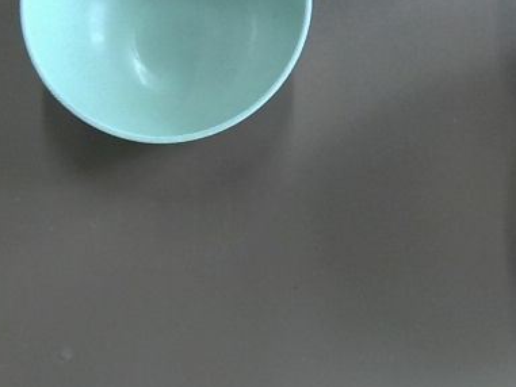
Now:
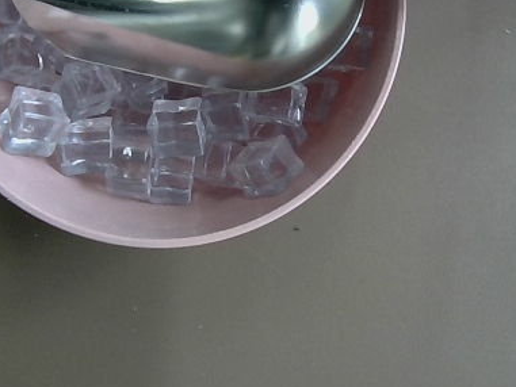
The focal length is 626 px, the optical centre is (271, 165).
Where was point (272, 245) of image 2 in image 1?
out of view
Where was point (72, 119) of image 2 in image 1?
out of view
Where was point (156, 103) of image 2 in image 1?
out of view
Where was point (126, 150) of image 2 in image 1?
out of view
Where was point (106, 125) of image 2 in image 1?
out of view
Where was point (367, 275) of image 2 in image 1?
out of view
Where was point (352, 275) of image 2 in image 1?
out of view
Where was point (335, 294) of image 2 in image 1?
out of view
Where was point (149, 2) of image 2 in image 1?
out of view
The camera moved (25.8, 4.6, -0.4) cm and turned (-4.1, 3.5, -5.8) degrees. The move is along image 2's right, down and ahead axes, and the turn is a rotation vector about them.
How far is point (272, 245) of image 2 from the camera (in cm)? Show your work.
Same point in image 1: out of view, so can't triangulate
Estimated depth: about 34.8 cm
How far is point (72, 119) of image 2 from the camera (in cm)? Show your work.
Same point in image 1: out of view, so can't triangulate
Estimated depth: about 28.5 cm
